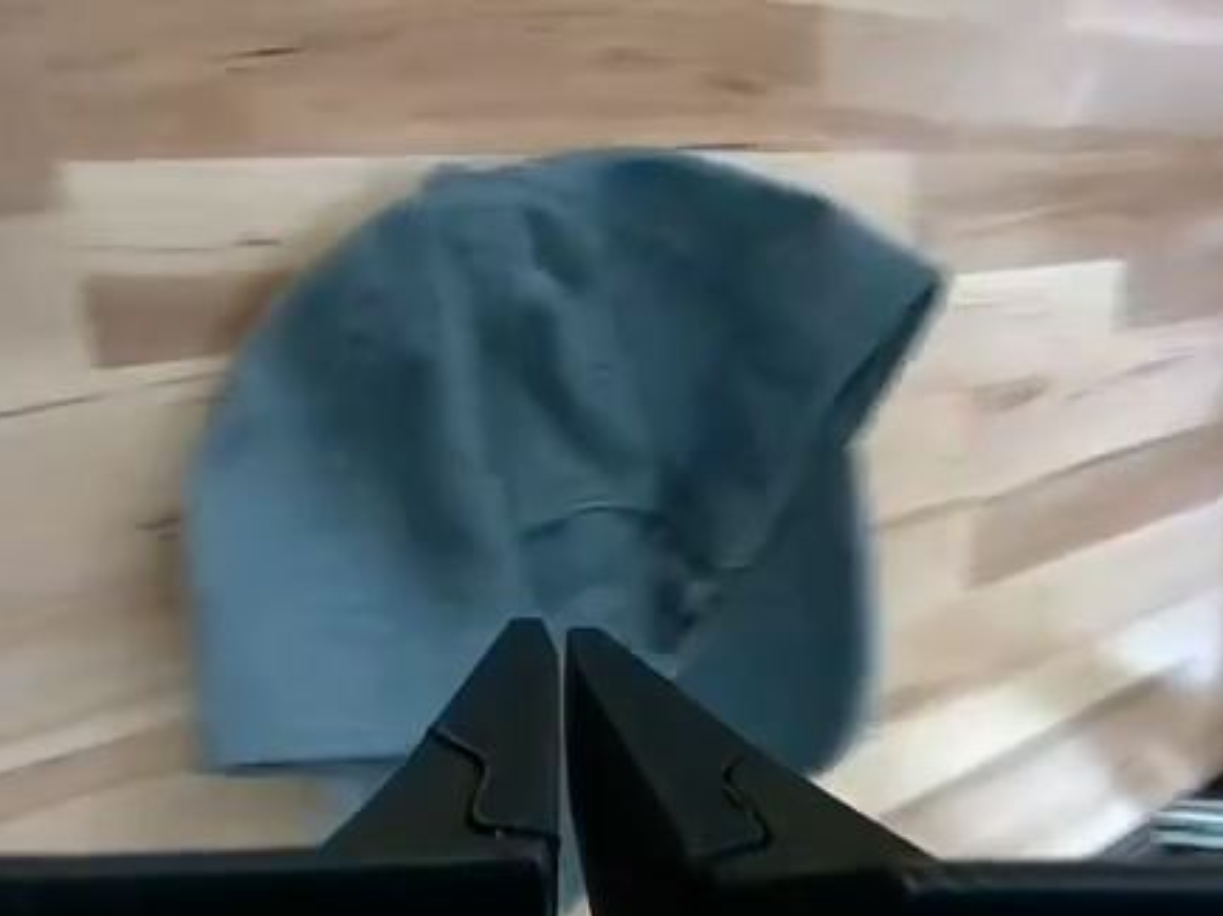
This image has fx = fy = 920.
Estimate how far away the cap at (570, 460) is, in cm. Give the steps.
Physical size: about 17.5 cm
Endpoints: (196, 457), (858, 463)
Size in the image = sqrt((858 - 196)^2 + (463 - 457)^2) = 662 px
Distance = focal length * physical size / size in the image = 920 * 17.5 / 662 = 24.3 cm
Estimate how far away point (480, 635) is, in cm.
25.4
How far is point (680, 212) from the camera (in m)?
0.248
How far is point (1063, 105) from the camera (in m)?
0.364
